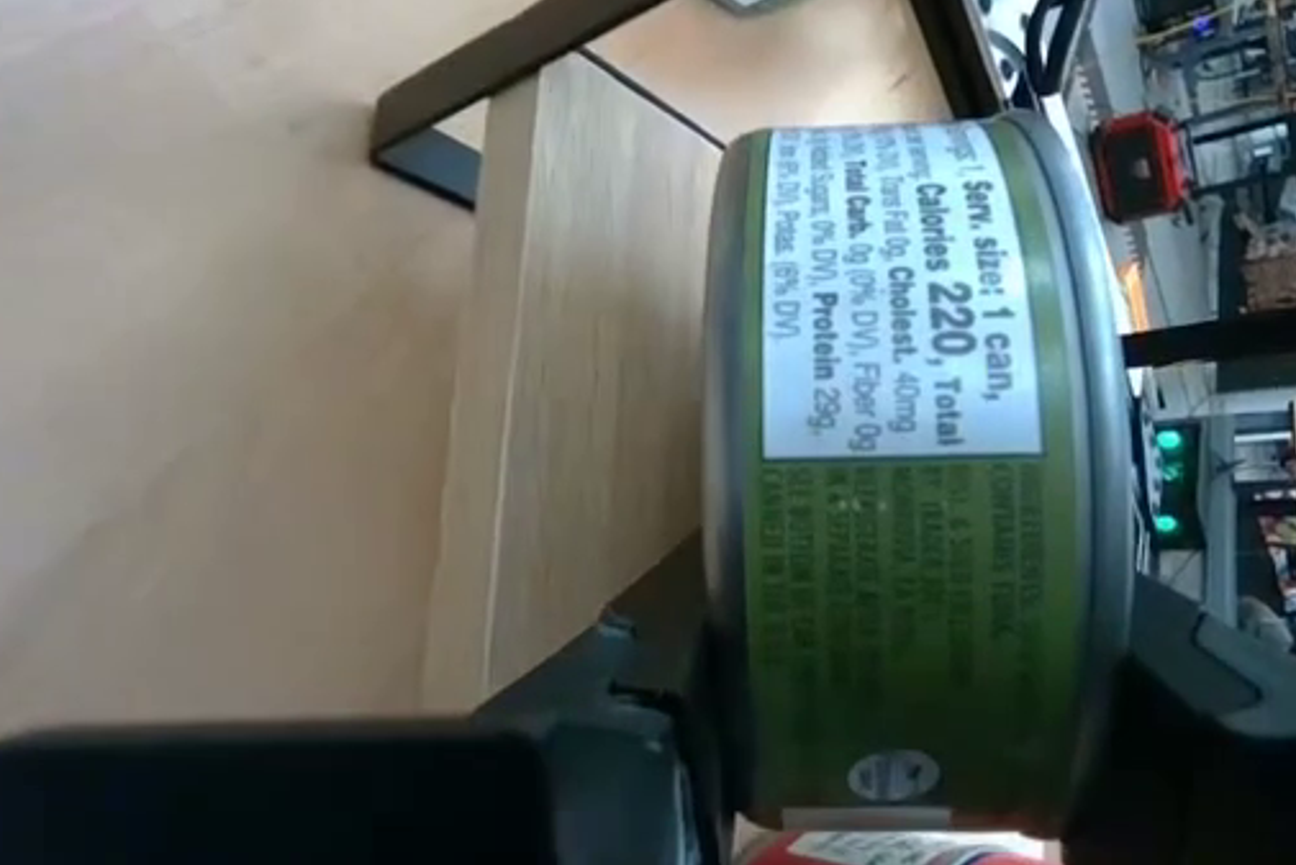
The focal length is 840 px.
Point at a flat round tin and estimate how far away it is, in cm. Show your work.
Location: (912, 463)
Edge pixels: (703, 472), (1131, 475)
Apparent span = √((1131 − 703)² + (475 − 472)²) = 428 px
Physical span ≈ 3.5 cm
Depth = focal length × physical span / apparent span = 840 × 3.5 / 428 = 6.9 cm
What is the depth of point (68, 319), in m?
0.10
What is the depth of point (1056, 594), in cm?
6.6
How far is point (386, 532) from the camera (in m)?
0.14
